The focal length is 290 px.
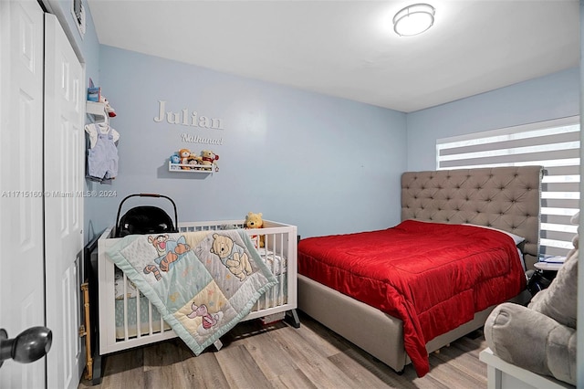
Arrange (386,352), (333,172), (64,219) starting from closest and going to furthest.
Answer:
(64,219) < (386,352) < (333,172)

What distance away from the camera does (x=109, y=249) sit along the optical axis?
63.5 inches

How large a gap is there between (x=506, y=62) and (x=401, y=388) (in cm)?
263

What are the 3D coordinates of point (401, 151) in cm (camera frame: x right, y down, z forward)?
(153, -60, 397)

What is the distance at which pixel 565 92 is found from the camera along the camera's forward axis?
2549 mm

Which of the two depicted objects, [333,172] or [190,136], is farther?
[333,172]

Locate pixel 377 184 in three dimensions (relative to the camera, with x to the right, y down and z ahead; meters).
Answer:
(1.12, -0.13, 3.75)

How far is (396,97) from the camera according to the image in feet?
11.0

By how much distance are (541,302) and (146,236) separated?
1.89 m

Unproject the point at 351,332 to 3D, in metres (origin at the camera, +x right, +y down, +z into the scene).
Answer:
(0.41, 0.94, 1.94)

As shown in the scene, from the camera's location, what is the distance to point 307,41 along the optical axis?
6.89 ft

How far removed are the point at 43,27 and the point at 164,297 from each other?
1.44 metres

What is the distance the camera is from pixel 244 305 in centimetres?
200

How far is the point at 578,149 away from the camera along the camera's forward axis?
99.3 inches

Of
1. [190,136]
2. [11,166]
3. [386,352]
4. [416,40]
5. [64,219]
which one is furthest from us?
[190,136]

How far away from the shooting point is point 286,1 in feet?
5.46

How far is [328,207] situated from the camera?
3346mm

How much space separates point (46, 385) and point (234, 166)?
196 cm

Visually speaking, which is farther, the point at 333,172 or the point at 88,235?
the point at 333,172

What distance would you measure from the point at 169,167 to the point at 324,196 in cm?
170

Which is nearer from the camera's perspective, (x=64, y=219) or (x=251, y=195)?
(x=64, y=219)

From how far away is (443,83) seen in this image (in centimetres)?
288

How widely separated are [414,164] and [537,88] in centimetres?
150
